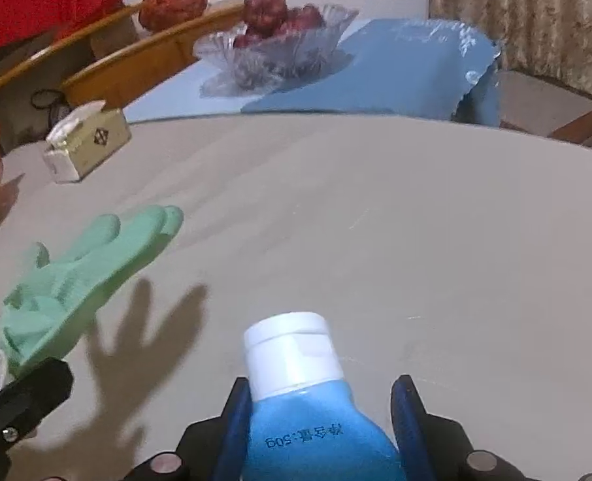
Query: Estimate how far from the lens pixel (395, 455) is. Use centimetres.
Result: 9.1
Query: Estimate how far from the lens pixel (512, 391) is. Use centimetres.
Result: 17.2
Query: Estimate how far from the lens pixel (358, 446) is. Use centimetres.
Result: 9.2
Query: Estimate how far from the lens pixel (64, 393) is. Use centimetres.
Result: 12.4
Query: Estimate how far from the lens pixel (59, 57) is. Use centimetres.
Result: 123.3
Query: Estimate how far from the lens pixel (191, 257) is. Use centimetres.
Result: 31.0
